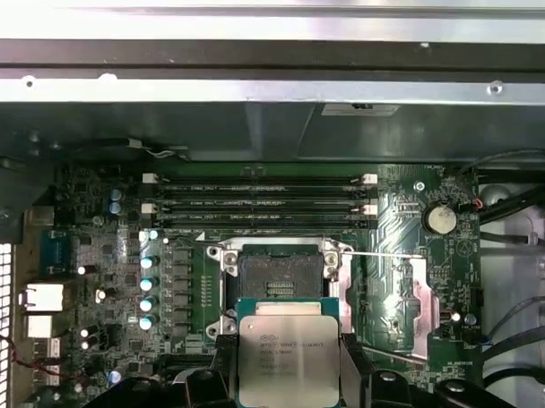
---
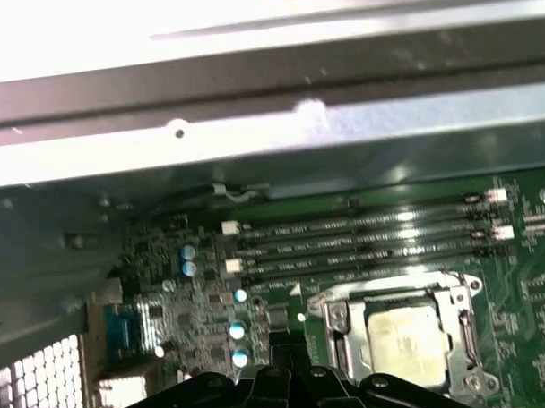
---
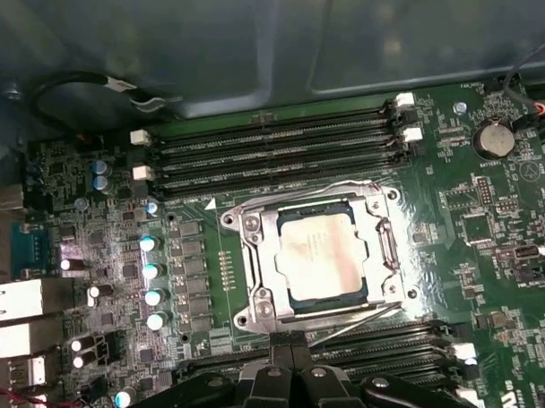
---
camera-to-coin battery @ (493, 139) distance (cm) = 20.6
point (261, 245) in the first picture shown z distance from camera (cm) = 24.8
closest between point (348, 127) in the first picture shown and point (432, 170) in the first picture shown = point (348, 127) in the first picture shown
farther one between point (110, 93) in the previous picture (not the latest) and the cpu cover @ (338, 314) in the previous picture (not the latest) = cpu cover @ (338, 314) in the previous picture (not the latest)
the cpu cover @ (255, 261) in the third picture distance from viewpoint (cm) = 19.2
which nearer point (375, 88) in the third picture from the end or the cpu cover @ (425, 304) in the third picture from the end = point (375, 88) in the third picture from the end
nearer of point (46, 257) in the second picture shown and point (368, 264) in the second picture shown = point (46, 257) in the second picture shown
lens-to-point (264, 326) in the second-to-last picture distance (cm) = 20.1
